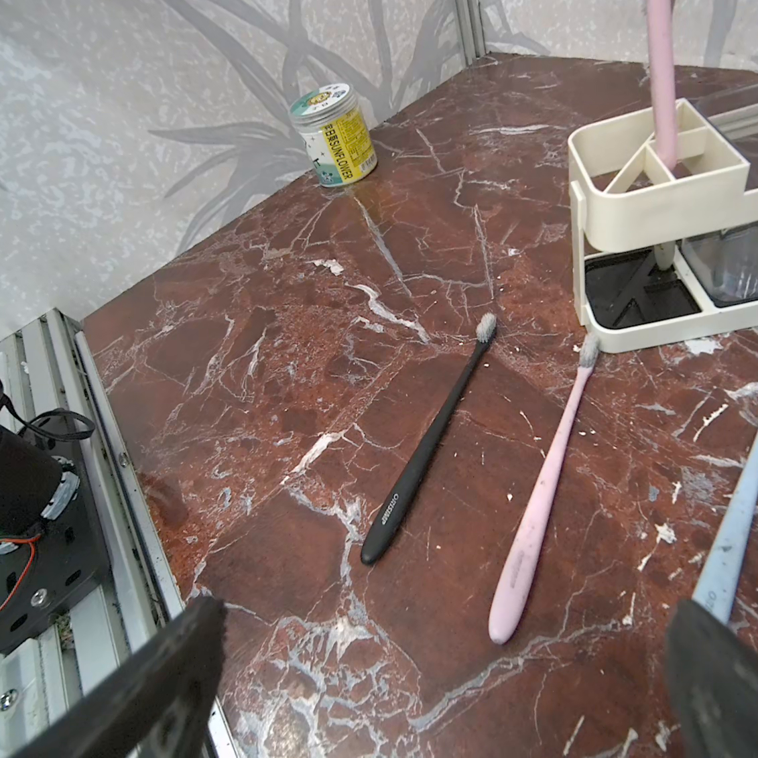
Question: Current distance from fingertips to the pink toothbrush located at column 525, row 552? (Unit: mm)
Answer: 154

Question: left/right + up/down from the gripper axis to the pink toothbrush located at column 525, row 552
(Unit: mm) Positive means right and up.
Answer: (43, -102)

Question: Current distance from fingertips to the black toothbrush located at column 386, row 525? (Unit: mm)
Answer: 178

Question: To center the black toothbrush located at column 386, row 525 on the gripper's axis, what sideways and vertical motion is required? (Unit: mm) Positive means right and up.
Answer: (-33, -112)

